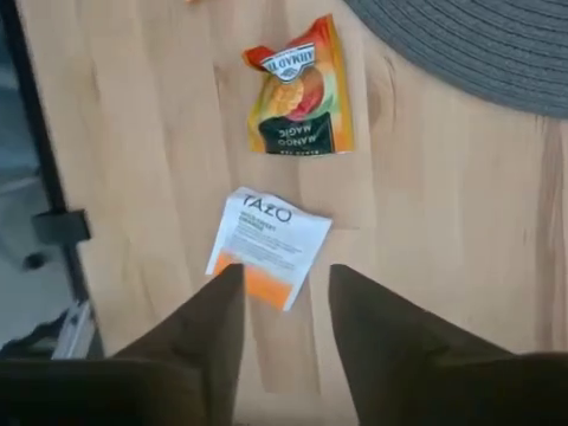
The vector from the orange sachet near (297, 85) to the spot at pixel (187, 350) has a length of 0.18 meters.
Along the camera's viewing axis, the spot at pixel (356, 163) is 0.23 meters out.
The orange sachet near (297, 85) appears at a camera distance of 0.21 meters.
Measured from the camera, the closer of the spot at pixel (187, 350) and the spot at pixel (286, 341) is the spot at pixel (187, 350).
